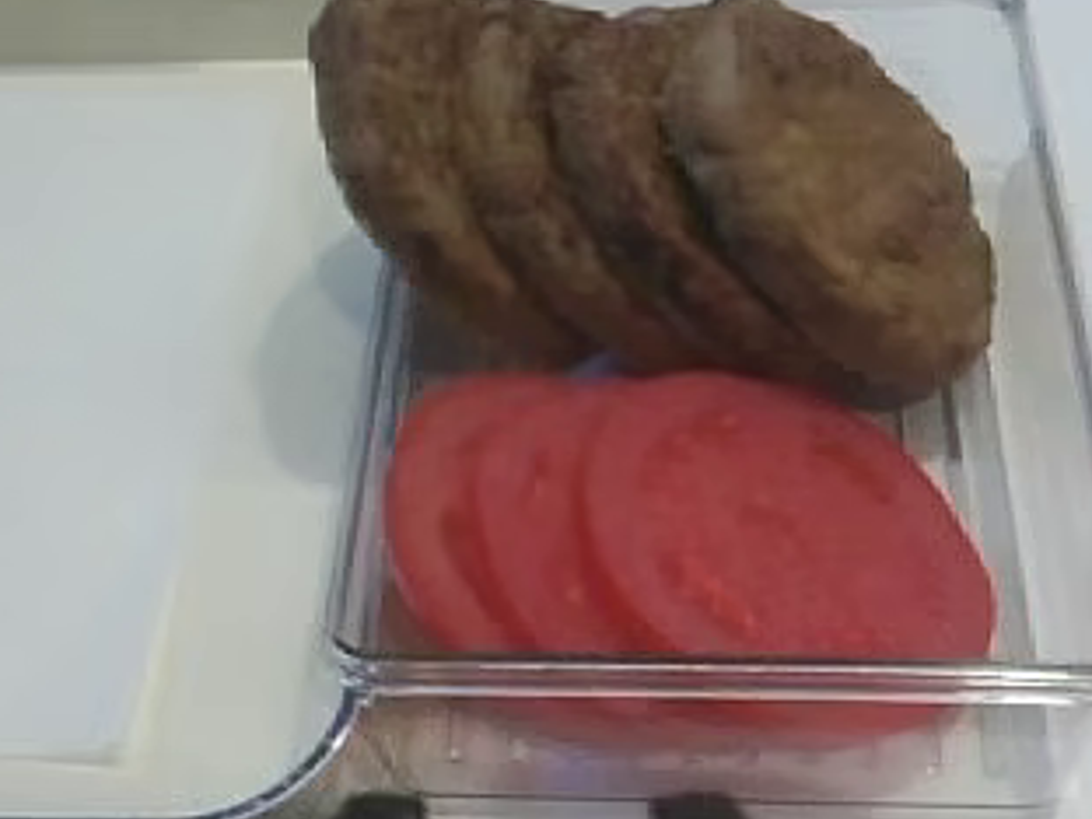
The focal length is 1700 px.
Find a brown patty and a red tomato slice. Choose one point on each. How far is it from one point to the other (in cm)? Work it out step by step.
Brown patty: at (834, 187), depth: about 34.7 cm
Red tomato slice: at (764, 526), depth: about 31.6 cm
Offset across the image: about 7.2 cm
Depth offset = 34.7 - 31.6 = 3.1 cm
Distance = sqrt(offset across the image^2 + depth offset^2) = sqrt(7.2^2 + 3.1^2) = 7.8 cm
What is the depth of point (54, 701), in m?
0.33
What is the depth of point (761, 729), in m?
0.29
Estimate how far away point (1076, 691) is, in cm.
27.1
